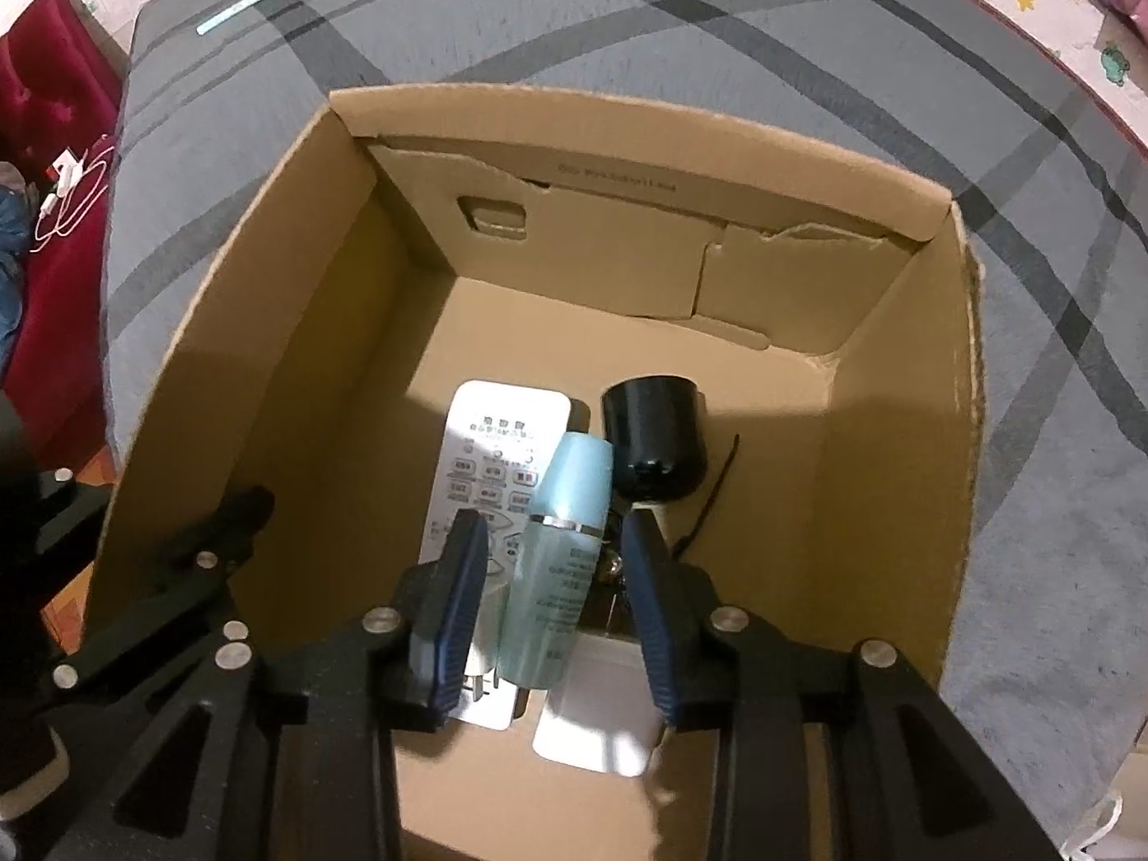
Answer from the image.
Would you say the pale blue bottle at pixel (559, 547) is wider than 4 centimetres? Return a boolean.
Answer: false
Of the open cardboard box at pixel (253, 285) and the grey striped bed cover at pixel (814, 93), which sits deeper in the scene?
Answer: the grey striped bed cover
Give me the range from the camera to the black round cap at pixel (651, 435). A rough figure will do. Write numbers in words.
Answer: seventeen centimetres
